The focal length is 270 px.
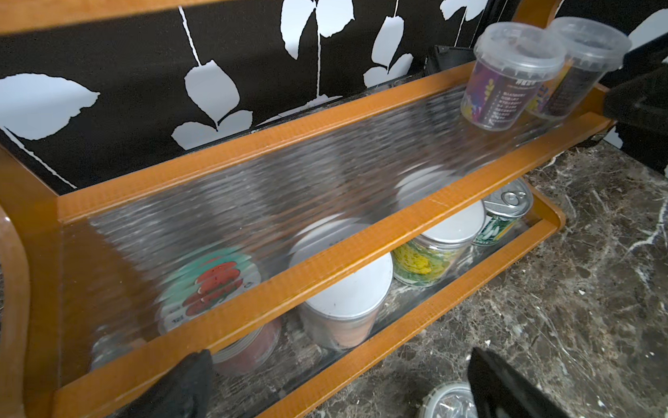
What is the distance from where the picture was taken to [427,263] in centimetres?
26.2

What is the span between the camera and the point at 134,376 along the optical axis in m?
0.134

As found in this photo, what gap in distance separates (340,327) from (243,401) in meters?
0.134

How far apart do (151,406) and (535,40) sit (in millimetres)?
325

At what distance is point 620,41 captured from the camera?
0.224 m

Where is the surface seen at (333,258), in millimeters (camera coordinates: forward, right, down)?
(173, 0, 30)

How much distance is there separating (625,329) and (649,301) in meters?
0.060

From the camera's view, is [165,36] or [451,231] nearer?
[451,231]

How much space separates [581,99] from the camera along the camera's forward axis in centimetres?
25.2

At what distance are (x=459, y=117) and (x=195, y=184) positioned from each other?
0.251 metres

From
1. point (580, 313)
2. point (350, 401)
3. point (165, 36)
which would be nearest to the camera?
point (350, 401)

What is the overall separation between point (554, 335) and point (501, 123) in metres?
0.233

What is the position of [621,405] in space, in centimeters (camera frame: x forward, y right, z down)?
(26.0, 28.7, 18.3)

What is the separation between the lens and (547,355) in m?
0.285

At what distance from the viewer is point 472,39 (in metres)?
0.675

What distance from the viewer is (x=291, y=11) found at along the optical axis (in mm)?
424

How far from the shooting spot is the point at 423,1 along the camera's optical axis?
52.9 centimetres

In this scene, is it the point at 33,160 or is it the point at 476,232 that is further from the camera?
the point at 33,160

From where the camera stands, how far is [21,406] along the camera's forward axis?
4.55 inches

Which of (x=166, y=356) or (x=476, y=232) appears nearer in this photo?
(x=166, y=356)

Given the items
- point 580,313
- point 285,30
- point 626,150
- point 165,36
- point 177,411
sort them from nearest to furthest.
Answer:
point 177,411, point 580,313, point 165,36, point 285,30, point 626,150

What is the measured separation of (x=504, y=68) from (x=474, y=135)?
5.8 centimetres

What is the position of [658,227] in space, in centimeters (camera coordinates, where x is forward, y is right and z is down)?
(38.1, 47.5, 2.5)
